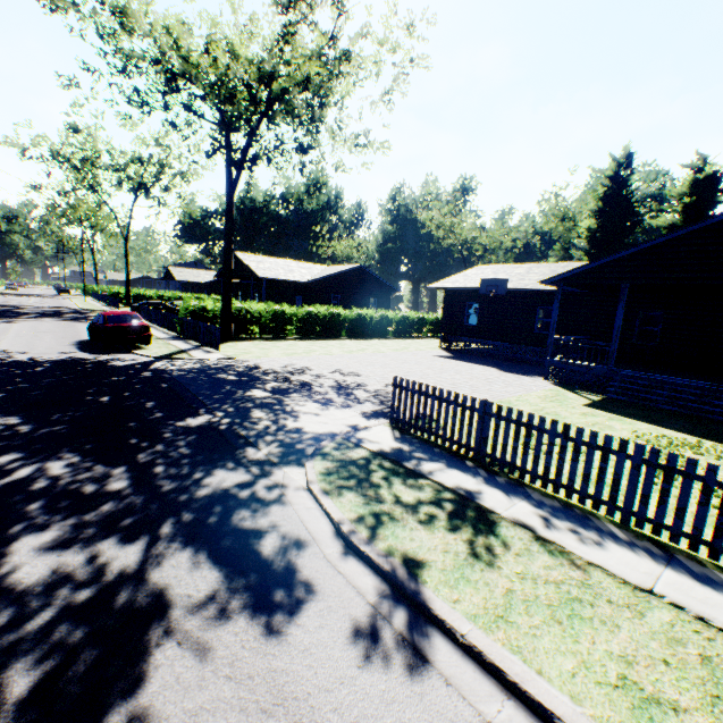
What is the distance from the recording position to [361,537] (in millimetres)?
4492

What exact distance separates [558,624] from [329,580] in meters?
2.26

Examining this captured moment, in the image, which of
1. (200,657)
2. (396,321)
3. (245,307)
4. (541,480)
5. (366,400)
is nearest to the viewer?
(200,657)

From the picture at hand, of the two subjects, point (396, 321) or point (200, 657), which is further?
point (396, 321)

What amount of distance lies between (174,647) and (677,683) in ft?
13.6

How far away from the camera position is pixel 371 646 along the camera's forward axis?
3.20 metres

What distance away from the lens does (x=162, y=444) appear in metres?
6.93

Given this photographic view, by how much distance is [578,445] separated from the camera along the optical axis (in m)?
5.73

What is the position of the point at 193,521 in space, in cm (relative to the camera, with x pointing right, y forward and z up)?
(-217, 469, -207)

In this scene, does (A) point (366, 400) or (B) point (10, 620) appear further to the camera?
(A) point (366, 400)

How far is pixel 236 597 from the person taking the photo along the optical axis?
3.61 metres

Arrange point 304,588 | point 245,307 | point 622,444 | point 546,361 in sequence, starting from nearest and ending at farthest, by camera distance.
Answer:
1. point 304,588
2. point 622,444
3. point 546,361
4. point 245,307

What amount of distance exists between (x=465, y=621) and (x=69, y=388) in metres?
11.4

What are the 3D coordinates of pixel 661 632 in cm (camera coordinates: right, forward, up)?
(283, 342, -256)

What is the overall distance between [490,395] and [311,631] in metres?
11.1

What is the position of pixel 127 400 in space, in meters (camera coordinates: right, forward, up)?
(-6.09, 9.47, -1.01)

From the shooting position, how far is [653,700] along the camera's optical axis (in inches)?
110

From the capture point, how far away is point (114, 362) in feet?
45.5

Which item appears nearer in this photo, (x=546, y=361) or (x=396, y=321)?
(x=546, y=361)

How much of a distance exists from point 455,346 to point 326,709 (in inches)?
1092

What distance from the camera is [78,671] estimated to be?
9.23 ft

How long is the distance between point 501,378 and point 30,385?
1696 centimetres

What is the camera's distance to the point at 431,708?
2.74m
